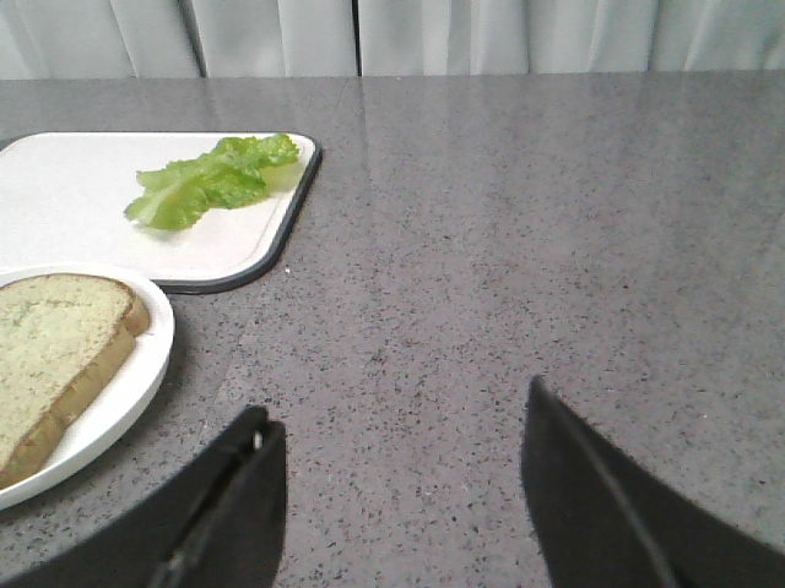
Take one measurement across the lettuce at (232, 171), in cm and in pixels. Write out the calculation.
Physical span ≈ 14.6 cm
Edge pixels: (124, 212), (297, 148)
Span in the image = sqrt((297 - 124)^2 + (212 - 148)^2) = 184 px
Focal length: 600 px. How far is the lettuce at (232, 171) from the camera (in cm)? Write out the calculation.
Distance = focal length * physical span / span in the image = 600 * 14.6 / 184 = 47.6 cm
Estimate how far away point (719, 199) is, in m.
0.466
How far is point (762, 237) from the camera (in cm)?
42.3
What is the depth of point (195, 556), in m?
0.071
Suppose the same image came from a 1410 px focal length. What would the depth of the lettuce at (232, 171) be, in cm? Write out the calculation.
Distance = focal length * physical span / span in the image = 1410 * 14.6 / 184 = 111.9 cm
